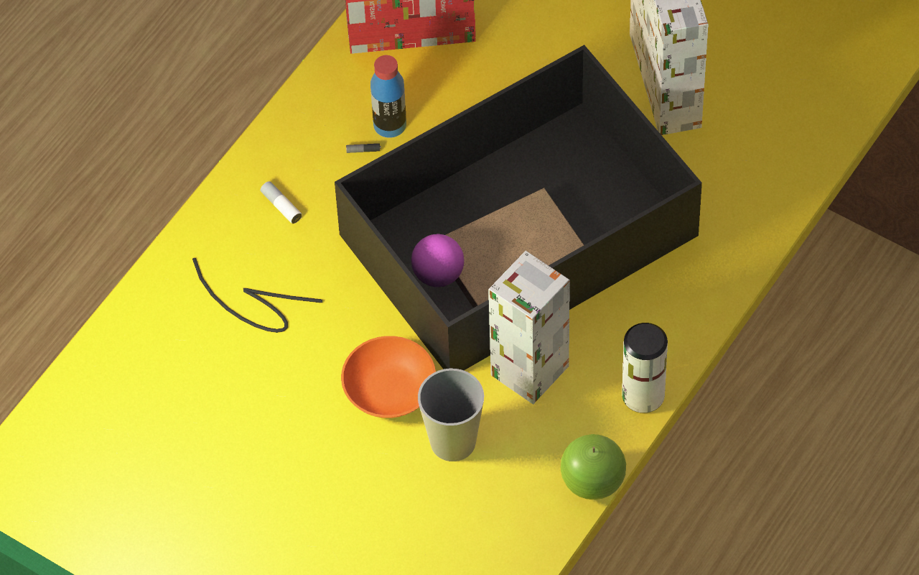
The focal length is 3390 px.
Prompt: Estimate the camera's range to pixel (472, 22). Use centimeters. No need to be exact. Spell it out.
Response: Four hundred forty-eight centimetres

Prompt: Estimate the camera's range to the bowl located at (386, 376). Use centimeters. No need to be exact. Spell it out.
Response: Four hundred twenty-three centimetres

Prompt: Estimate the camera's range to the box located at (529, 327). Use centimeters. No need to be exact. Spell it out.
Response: Four hundred seven centimetres

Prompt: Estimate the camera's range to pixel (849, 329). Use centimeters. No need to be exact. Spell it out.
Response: Five hundred ten centimetres

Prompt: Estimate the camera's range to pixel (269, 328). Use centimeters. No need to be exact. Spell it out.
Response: Four hundred twenty-eight centimetres

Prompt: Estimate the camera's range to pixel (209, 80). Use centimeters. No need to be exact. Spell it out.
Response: Five hundred thirty-eight centimetres

